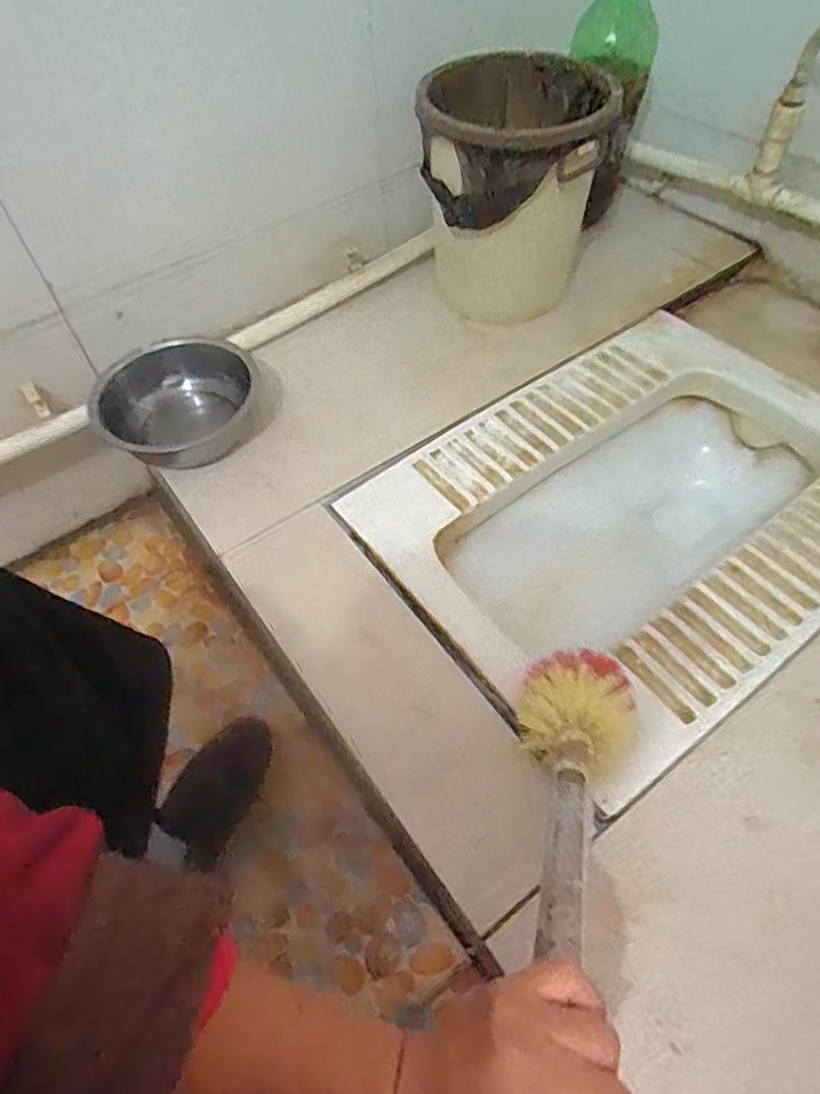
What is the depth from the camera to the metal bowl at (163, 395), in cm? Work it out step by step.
Opposite edges: (88, 403), (259, 403)
Real size parallel to the image plane ≈ 19.8 cm
Size in the image = 259 − 88 = 171 px
Focal length ≈ 630 px
Distance from the camera = focal length × real size ÷ size in the image = 630 × 19.8 ÷ 171 = 72.9 cm
